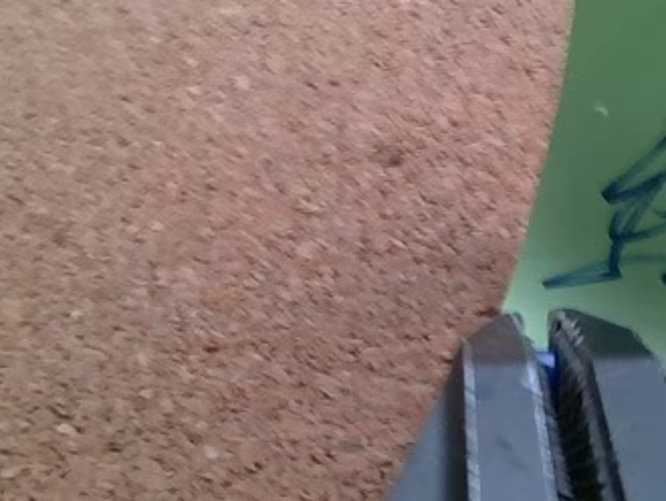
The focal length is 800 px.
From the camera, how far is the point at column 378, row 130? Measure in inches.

5.5 inches

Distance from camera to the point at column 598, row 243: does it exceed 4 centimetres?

Yes

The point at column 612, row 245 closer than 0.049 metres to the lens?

No

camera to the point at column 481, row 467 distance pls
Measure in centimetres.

6.5 centimetres

